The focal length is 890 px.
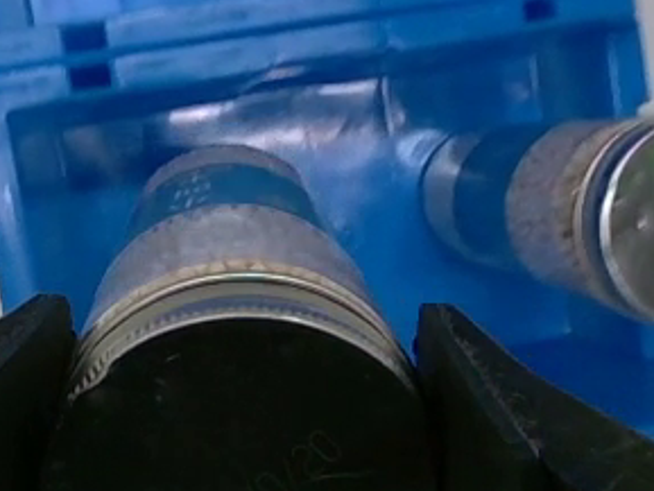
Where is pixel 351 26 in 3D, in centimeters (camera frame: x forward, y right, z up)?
(25.8, 0.7, 6.4)

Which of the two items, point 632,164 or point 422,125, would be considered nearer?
point 632,164

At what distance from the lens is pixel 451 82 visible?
379 millimetres

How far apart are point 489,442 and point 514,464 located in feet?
0.034

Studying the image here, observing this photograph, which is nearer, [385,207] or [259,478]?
[259,478]

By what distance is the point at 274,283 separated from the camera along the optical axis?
5.13 inches

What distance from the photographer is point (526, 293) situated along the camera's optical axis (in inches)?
15.53

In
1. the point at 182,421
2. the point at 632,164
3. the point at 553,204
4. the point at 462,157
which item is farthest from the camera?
the point at 462,157

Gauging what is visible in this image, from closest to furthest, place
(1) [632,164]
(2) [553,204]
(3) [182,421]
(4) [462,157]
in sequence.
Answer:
(3) [182,421] → (1) [632,164] → (2) [553,204] → (4) [462,157]

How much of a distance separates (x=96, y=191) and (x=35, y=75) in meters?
0.114

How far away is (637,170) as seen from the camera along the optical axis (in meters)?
0.235

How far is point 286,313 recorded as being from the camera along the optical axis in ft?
0.396

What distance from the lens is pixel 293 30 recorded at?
0.835ft

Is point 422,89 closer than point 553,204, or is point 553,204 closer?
point 553,204

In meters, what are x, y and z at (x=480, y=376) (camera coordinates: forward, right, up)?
(0.110, 0.019, -0.016)

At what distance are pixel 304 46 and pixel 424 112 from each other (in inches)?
5.15

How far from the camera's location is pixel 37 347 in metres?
0.127

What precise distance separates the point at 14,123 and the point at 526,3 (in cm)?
15.4

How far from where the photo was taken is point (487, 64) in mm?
380

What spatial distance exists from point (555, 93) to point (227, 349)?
0.941 ft

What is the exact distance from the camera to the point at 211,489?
0.121m

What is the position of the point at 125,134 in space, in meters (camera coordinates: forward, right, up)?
(0.351, -0.081, 0.044)
